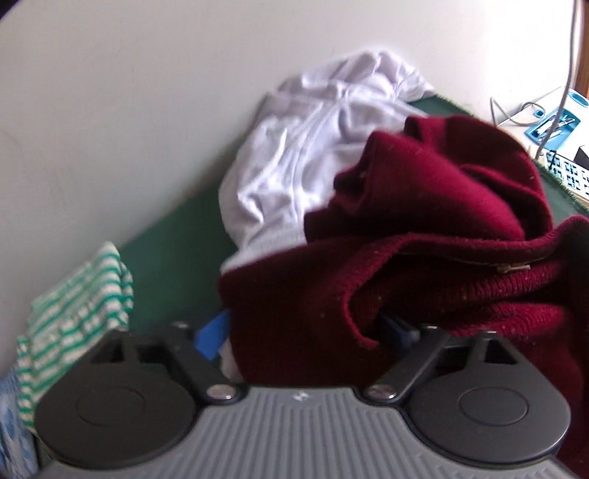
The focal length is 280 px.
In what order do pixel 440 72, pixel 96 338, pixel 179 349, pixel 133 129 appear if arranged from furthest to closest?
pixel 440 72 → pixel 133 129 → pixel 96 338 → pixel 179 349

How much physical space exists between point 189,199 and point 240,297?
233 millimetres

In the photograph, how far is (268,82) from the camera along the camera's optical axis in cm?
25.8

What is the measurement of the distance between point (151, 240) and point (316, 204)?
0.211 m

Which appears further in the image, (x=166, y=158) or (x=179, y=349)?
(x=166, y=158)

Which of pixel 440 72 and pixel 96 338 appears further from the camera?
pixel 440 72

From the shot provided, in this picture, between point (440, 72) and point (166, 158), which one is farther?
point (440, 72)

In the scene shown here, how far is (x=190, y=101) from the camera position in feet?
0.779

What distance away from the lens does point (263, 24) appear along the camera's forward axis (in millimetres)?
205

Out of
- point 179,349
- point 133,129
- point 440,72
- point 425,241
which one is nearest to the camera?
point 179,349

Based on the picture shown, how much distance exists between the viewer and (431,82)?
32.9 centimetres

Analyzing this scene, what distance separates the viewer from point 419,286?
0.117 m

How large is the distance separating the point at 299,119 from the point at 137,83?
0.568 feet

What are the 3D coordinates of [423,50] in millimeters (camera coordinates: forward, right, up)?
(283, 168, 272)

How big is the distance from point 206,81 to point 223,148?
8.5 cm

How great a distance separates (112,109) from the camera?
0.200 m

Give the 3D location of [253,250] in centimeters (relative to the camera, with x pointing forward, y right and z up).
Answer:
(19.9, -3.7, -0.3)

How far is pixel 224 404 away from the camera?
57 millimetres

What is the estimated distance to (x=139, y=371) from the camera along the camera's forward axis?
0.062 metres

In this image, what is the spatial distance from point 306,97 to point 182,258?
0.215m

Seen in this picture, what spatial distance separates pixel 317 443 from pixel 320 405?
12 mm

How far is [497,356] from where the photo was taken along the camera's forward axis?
0.075m

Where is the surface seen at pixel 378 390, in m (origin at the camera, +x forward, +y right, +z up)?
(0.062, 0.019, -0.037)
